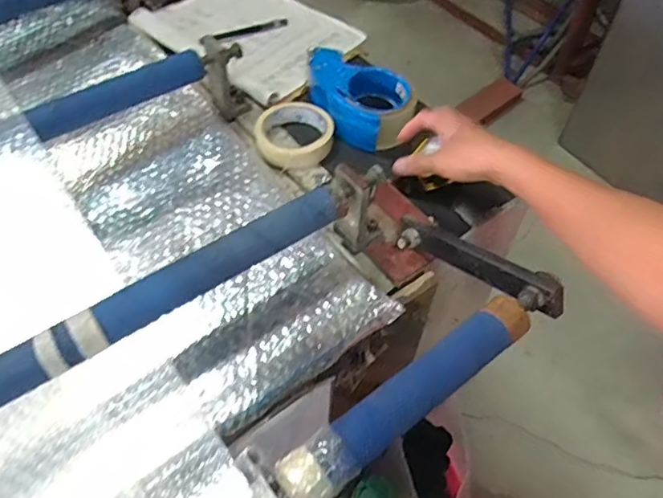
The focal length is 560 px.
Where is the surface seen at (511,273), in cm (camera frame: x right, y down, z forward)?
(15.4, 2.1, 47.8)

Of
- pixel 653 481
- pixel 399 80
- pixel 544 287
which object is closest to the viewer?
pixel 544 287

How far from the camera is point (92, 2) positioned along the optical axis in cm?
85.0

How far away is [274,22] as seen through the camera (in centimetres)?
83.7

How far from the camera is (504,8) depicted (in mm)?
2180

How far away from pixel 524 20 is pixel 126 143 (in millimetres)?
1915

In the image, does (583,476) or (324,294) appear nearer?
(324,294)

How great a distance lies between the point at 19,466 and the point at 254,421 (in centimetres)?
18.9

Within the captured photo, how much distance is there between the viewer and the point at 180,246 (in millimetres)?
582

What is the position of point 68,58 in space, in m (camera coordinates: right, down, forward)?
(-0.371, -0.269, 0.789)

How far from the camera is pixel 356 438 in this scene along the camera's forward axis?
0.383 metres

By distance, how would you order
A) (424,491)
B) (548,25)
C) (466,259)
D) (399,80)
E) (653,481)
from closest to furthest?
1. (466,259)
2. (399,80)
3. (424,491)
4. (653,481)
5. (548,25)

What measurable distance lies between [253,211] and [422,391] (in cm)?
28.9

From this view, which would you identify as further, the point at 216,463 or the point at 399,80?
the point at 399,80

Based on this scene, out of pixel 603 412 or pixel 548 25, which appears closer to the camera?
pixel 603 412

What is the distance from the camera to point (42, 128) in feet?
1.869

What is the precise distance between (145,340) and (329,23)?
1.864ft

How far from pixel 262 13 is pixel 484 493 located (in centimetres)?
97.8

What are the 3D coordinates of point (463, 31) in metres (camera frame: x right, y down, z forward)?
(0.501, -0.823, 2.120)

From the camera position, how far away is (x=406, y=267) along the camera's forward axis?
58.0 centimetres

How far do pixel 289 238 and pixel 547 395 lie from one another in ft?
3.310

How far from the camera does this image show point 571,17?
2.045m

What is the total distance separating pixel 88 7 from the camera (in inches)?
33.31
